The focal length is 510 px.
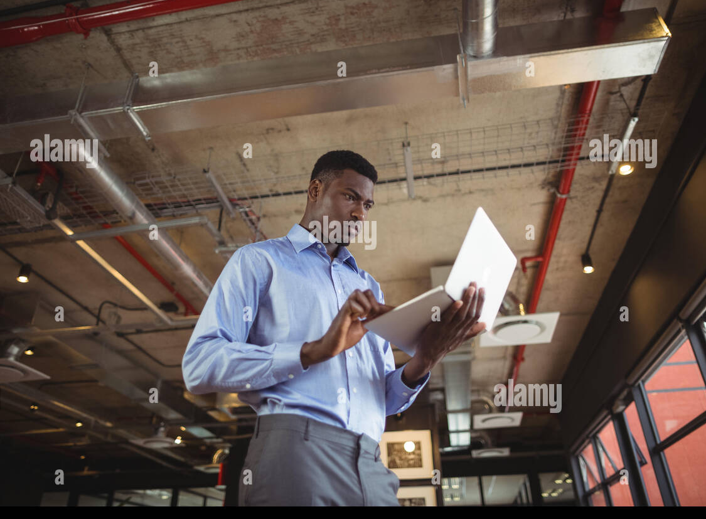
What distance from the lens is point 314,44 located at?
9.06 ft

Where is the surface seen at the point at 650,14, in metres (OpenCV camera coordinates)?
(1.37, -1.13, 2.39)

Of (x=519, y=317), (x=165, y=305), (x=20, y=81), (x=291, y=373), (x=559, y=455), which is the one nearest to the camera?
(x=291, y=373)

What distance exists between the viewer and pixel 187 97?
2.48 meters

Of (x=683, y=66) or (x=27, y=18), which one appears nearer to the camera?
(x=27, y=18)

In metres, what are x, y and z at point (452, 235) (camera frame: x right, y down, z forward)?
(0.83, -0.20, 4.28)

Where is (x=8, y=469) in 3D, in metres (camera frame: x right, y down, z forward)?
(-6.69, 4.07, 9.79)

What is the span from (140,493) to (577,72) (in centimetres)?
1173

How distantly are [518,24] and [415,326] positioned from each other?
92.3 inches

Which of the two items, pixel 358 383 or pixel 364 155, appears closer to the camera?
pixel 358 383

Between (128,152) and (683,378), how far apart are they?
4.14 meters

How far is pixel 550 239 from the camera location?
419 cm

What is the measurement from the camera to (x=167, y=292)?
5059 millimetres

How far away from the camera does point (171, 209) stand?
3.69m

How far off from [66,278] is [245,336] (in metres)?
4.50

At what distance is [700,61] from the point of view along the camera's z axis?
288 centimetres

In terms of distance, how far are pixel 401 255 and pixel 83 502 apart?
1063 centimetres

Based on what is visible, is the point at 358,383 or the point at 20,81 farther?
the point at 20,81

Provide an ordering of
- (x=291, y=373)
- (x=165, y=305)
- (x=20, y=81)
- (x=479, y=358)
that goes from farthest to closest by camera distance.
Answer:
(x=479, y=358) > (x=165, y=305) > (x=20, y=81) > (x=291, y=373)

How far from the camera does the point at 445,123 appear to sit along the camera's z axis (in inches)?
126

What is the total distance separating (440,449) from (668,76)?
834cm

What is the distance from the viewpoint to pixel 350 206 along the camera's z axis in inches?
47.7

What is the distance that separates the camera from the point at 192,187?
356 centimetres
